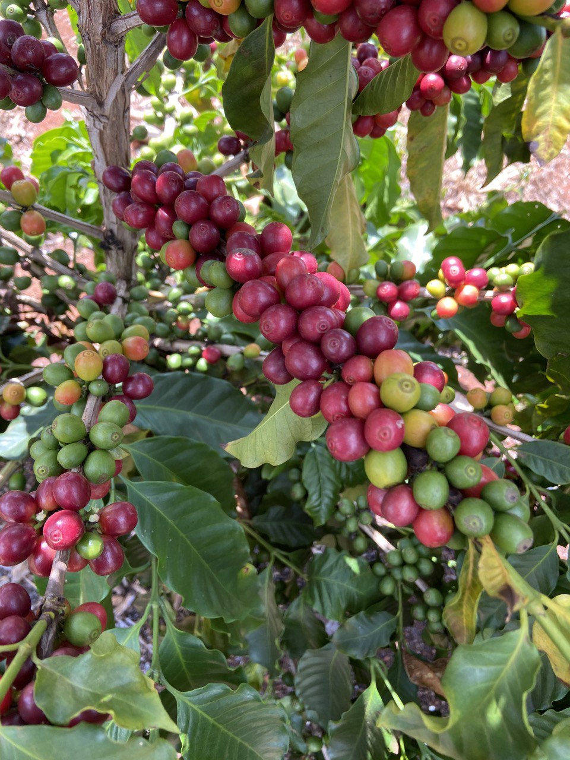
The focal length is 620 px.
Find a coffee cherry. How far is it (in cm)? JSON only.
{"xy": [347, 440], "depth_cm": 21.1}
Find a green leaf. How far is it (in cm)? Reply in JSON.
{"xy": [323, 130], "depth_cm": 27.0}
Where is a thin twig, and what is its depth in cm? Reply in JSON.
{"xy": [140, 65], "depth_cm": 29.9}
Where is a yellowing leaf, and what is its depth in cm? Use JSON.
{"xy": [464, 600], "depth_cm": 22.1}
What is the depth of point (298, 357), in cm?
22.8
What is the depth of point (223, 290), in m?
0.270
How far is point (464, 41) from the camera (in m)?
0.189
